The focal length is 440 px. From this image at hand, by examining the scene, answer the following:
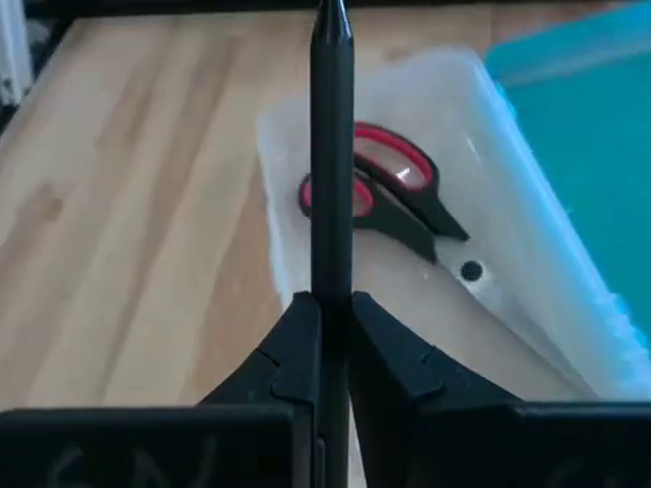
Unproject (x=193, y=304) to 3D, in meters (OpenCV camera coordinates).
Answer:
(-0.077, 0.035, 0.252)

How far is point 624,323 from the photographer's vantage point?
20.9 cm

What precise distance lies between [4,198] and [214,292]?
7.78 inches

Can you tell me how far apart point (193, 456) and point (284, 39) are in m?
0.360

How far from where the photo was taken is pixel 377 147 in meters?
0.254

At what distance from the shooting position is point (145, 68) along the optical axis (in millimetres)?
361

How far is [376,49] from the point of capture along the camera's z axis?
0.325 meters

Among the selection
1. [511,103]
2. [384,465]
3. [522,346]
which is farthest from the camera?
[511,103]

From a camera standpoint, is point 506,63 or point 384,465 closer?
point 384,465

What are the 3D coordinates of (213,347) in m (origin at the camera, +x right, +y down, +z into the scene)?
(-0.061, 0.057, 0.238)

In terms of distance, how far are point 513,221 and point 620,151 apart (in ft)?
0.272

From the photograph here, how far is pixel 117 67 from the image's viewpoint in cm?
36.8

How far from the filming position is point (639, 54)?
28.6 centimetres

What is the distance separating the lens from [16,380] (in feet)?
0.812

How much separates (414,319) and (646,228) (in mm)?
133

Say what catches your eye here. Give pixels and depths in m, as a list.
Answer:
- dark pen (332, 149): 0.093 m

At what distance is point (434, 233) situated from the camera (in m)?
0.246

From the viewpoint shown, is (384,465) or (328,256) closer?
(384,465)
